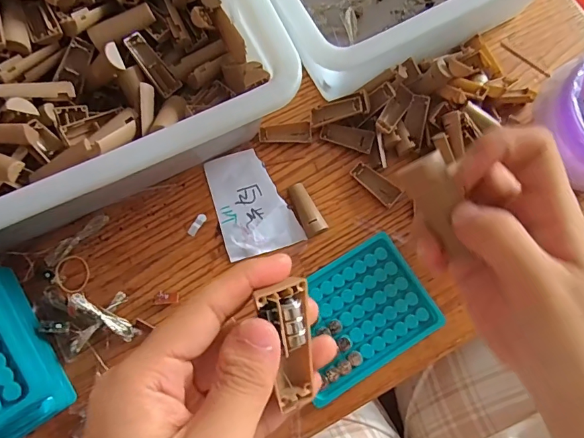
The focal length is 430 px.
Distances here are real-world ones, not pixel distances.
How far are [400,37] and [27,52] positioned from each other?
10.85 inches

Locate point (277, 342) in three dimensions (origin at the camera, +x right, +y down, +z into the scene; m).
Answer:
(-0.005, 0.043, 0.150)

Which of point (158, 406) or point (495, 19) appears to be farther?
point (495, 19)

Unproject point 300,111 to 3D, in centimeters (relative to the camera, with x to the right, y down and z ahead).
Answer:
(0.8, -10.4, 41.9)

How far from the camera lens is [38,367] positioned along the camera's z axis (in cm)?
30.0

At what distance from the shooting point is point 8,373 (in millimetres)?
289

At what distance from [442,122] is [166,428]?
0.35 m

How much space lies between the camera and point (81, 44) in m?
0.32

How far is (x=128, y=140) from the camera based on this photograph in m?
0.31

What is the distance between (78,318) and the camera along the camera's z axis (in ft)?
1.19

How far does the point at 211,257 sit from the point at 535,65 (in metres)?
0.37

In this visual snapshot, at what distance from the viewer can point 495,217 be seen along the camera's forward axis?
17.1cm

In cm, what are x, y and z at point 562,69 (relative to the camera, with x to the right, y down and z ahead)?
(22.3, -12.3, 35.5)

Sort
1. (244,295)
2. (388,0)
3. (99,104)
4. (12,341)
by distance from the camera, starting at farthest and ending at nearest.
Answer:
1. (388,0)
2. (99,104)
3. (12,341)
4. (244,295)

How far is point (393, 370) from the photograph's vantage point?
36.3 cm

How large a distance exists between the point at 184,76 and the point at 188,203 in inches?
4.46

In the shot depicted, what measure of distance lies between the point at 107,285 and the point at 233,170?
0.15 m

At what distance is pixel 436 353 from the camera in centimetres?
36.7

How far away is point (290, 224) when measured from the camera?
1.288 ft

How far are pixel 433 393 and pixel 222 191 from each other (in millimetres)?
280

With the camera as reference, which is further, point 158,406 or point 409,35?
point 409,35

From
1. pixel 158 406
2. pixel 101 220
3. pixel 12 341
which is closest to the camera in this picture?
pixel 158 406

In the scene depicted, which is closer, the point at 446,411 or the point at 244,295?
the point at 244,295
